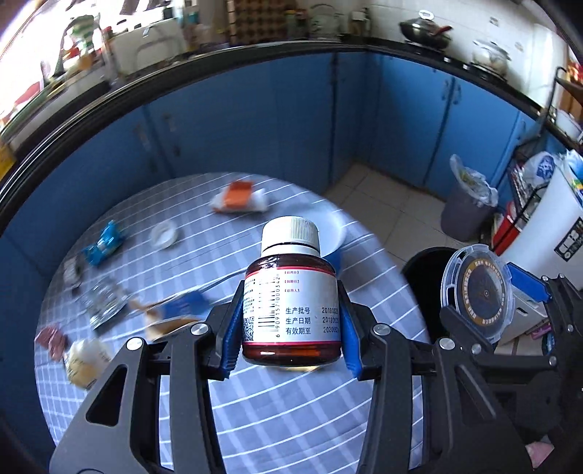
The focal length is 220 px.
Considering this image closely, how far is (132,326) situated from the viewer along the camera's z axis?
0.629 feet

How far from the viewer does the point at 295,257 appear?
0.312 feet

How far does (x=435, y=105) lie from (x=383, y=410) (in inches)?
46.92

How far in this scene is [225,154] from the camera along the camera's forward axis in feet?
1.734

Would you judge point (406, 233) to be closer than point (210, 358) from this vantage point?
No

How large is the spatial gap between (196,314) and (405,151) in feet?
4.124

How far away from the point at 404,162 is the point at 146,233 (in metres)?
1.267

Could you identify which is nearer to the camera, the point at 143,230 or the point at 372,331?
the point at 372,331

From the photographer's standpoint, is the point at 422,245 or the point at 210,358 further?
the point at 422,245

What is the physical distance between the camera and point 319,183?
3.499 feet

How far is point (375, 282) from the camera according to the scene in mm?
219

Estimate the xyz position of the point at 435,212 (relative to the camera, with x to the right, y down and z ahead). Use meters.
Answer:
(0.814, -0.126, 1.075)

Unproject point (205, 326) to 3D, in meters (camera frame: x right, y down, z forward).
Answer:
(-0.032, 0.034, 0.075)

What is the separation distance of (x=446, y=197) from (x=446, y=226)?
0.221 metres

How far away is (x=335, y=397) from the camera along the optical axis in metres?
0.152

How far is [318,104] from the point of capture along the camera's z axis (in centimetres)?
73.8

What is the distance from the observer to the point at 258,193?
0.291 metres
